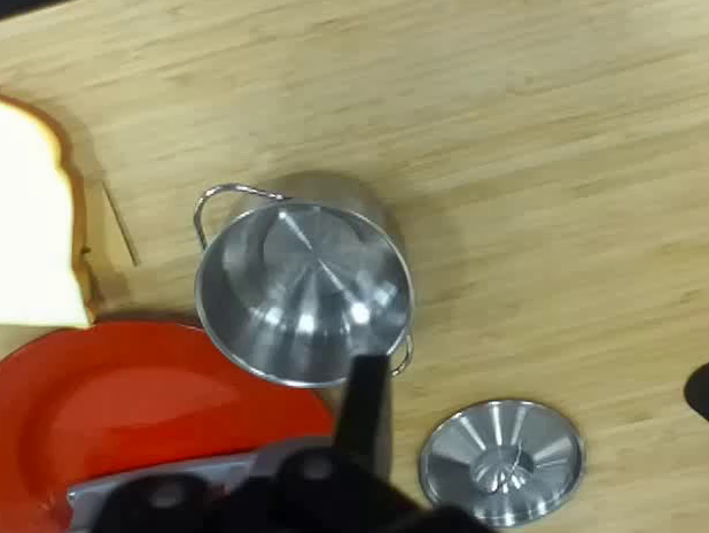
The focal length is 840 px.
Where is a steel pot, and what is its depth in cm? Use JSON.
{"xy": [303, 284], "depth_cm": 52.8}
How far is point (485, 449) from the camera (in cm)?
61.0
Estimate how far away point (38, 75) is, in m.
0.46
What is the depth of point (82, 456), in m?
0.59
